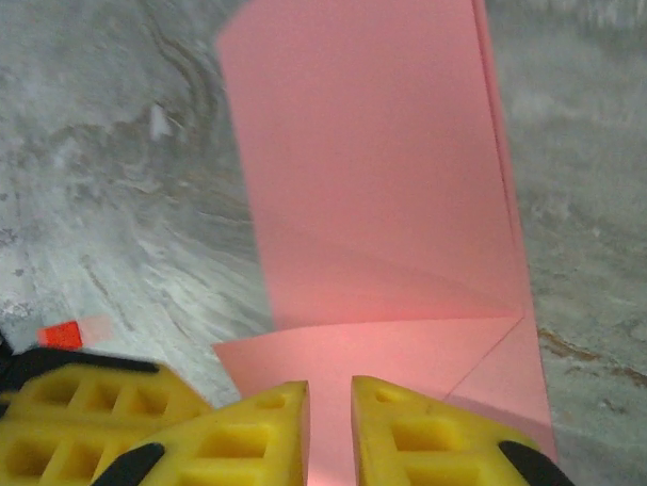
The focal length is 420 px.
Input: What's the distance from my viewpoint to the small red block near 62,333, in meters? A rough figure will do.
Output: roughly 0.43 m
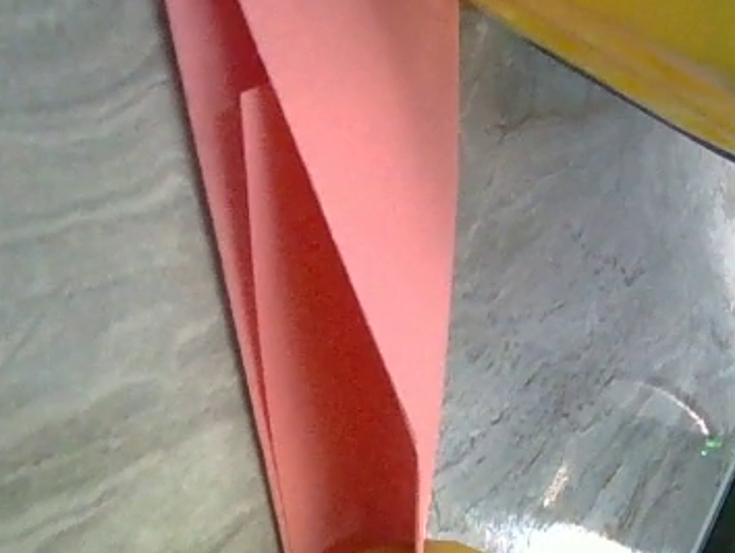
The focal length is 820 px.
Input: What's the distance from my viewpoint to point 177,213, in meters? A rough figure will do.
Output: roughly 0.07 m
